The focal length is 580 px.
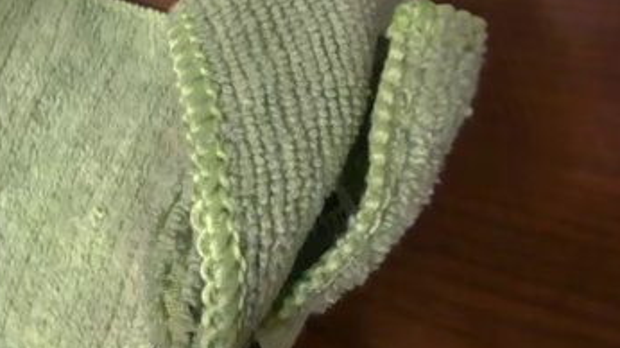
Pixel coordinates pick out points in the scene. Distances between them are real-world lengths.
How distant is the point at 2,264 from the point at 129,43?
94 mm

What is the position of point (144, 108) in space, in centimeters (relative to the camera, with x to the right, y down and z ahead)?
(-6.1, -2.4, 20.6)

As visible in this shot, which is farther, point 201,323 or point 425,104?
point 425,104

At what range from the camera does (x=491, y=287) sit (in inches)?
7.42

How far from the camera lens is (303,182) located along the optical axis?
0.092 meters

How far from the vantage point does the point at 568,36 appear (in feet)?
0.693

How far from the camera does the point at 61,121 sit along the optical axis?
204mm

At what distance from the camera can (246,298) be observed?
8.3 cm

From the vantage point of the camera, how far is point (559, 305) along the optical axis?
0.611ft

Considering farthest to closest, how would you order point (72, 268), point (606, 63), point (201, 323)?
point (606, 63) → point (72, 268) → point (201, 323)

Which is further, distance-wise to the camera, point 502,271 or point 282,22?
point 502,271

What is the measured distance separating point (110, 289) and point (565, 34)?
17.4 centimetres

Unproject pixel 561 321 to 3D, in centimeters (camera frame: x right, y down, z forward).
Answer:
(7.1, 4.3, 18.5)

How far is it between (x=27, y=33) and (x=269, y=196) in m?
0.175

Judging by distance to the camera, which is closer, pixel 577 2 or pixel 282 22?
pixel 282 22

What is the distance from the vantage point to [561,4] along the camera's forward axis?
215 mm

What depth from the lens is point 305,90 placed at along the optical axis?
9.6cm

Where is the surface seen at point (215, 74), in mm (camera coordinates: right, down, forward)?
(-15, -16, 91)

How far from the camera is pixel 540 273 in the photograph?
0.621ft

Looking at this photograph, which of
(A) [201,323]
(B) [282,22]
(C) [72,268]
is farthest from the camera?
(C) [72,268]

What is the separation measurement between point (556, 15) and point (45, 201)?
18.8 centimetres

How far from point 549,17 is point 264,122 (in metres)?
0.157

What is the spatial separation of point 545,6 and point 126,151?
15.3 cm
